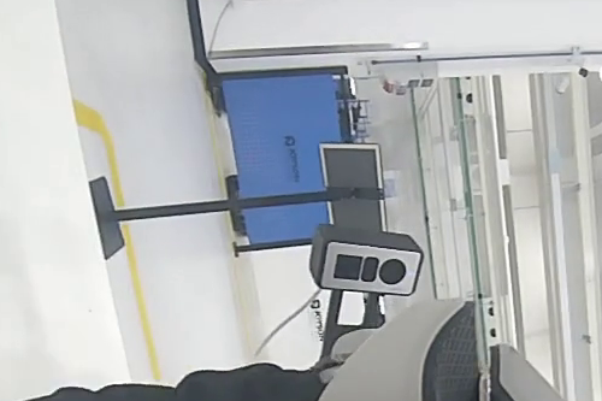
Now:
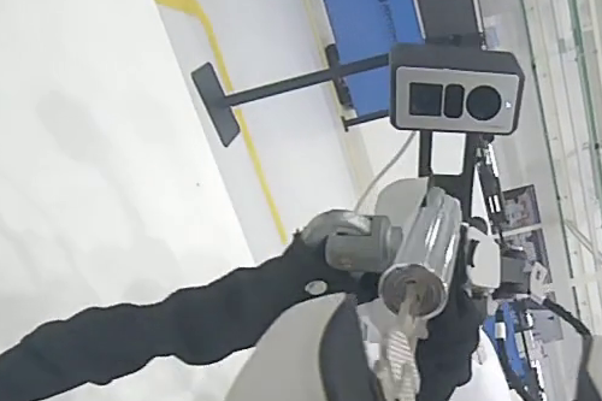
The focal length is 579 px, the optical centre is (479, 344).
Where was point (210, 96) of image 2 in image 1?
[100, 210]
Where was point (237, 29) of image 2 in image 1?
[139, 150]
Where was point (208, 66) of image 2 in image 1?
[102, 180]
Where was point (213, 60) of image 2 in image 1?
[108, 175]
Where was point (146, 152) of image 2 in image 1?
[54, 271]
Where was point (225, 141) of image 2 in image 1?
[107, 254]
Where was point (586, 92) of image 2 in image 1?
[474, 247]
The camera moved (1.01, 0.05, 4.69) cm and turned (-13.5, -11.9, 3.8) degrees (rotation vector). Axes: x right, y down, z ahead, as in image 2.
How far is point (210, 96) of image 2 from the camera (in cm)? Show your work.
Match in image 1: (100, 210)
Lens distortion: too large to triangulate
Depth ~ 241.6 cm
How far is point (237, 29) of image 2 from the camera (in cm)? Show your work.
Match in image 1: (139, 150)
Lens distortion: too large to triangulate
Depth ~ 288.0 cm
